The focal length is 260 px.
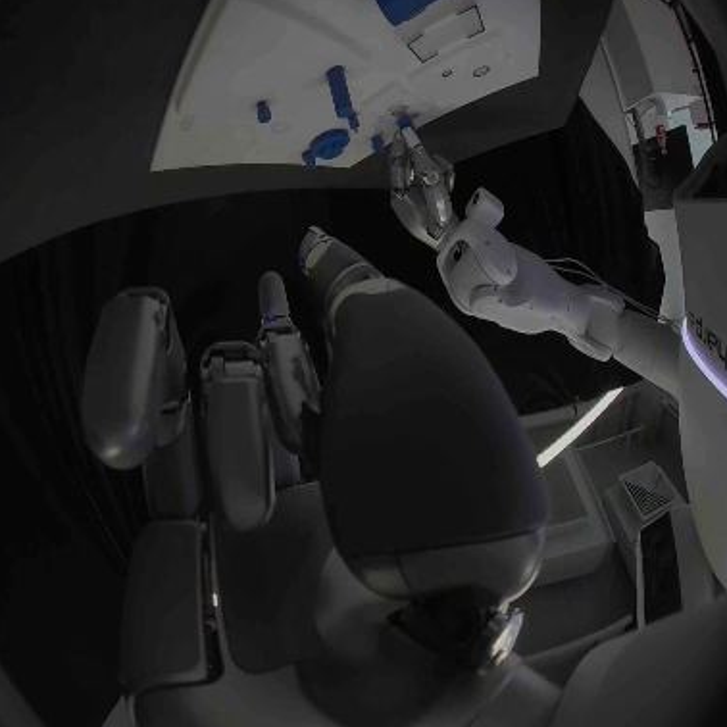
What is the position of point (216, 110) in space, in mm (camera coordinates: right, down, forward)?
(-124, -171, 154)

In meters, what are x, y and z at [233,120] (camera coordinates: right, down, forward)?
(-0.120, -0.181, 0.178)

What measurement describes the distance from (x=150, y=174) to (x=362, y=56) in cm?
26.1

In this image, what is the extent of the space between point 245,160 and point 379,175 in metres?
0.432

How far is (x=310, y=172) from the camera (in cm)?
43.6

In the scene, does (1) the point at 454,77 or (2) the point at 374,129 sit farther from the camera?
(2) the point at 374,129

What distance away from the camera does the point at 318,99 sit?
8.11 inches

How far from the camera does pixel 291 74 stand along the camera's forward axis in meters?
0.155

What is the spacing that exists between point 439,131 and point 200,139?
0.437m

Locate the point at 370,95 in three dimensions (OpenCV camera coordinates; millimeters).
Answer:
(13, -253, 239)

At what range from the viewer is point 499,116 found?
384mm

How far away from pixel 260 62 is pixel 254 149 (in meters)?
0.160

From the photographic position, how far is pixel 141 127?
0.450 feet

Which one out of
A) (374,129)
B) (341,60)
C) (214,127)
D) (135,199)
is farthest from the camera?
(374,129)

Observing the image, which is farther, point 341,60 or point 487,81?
point 487,81

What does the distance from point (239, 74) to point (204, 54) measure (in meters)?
0.036

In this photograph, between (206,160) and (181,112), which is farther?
(206,160)

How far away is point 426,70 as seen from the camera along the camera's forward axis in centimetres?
21.0

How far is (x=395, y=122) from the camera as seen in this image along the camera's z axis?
326 mm

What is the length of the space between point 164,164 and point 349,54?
0.224 meters

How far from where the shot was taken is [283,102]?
19.0 centimetres

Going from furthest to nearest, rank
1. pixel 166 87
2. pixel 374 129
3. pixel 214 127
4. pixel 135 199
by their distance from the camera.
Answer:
pixel 374 129 → pixel 135 199 → pixel 214 127 → pixel 166 87

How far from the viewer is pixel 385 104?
27.0 centimetres
